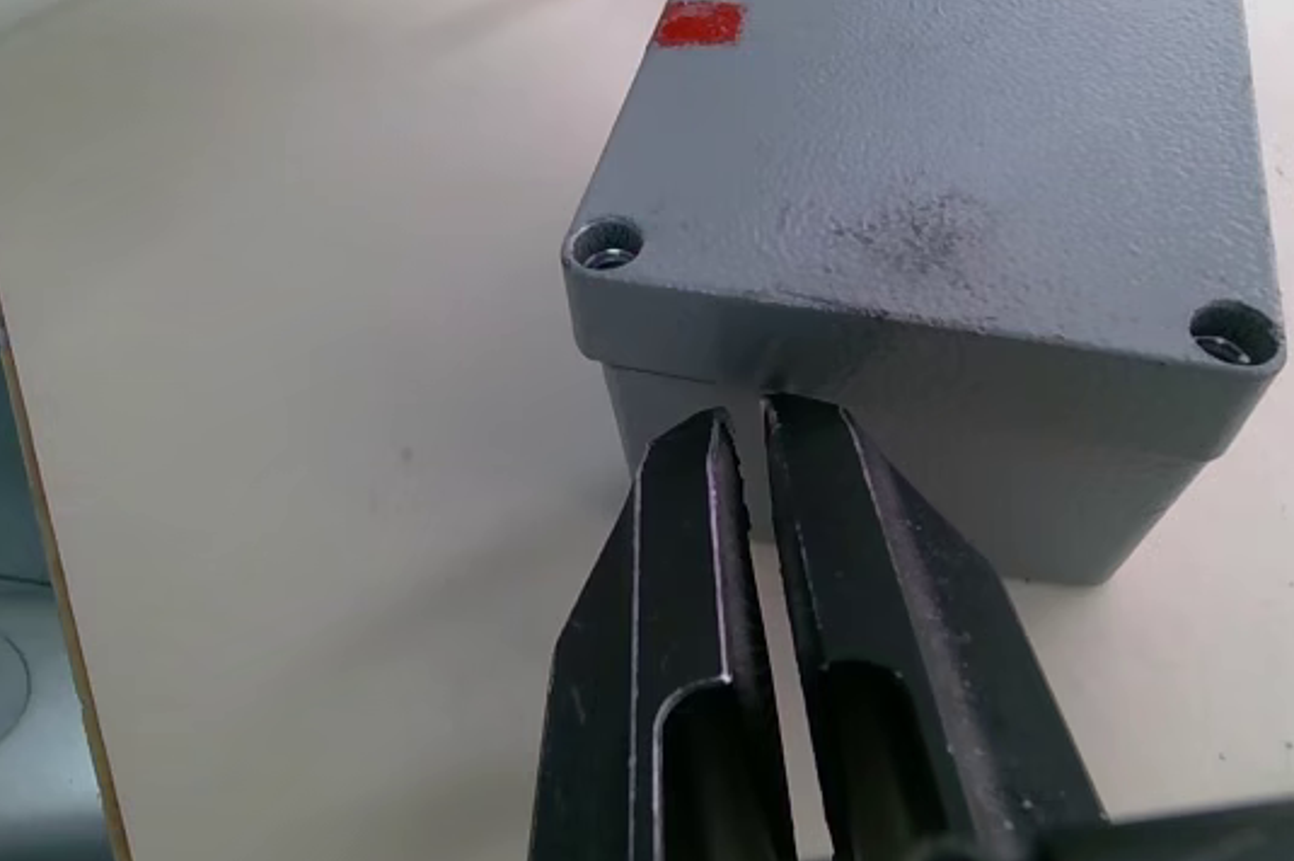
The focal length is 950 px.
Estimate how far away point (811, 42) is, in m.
0.12
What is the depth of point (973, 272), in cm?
9.3
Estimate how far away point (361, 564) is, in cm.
13.3
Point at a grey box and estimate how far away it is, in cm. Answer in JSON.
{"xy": [927, 180], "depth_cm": 10.1}
